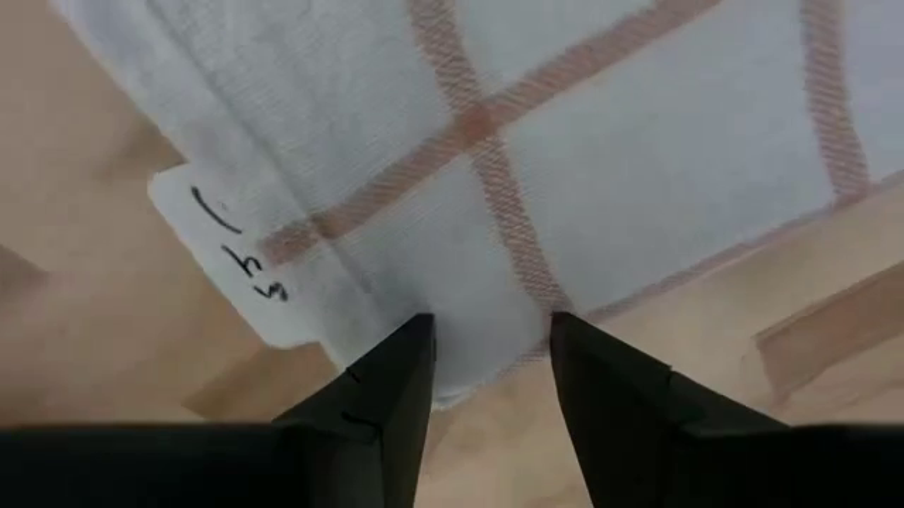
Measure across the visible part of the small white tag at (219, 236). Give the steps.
Physical span: about 5.3 cm
Edges: (170, 170), (299, 345)
Span in the image = sqrt((299 - 170)^2 + (345 - 170)^2) = 217 px
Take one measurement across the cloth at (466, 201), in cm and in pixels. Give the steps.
Physical span: about 17.4 cm
Edges: (156, 201), (855, 201)
Span in the image = 855 - 156 = 699 px
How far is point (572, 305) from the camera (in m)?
0.129
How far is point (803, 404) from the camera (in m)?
0.174
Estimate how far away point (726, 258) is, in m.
0.129
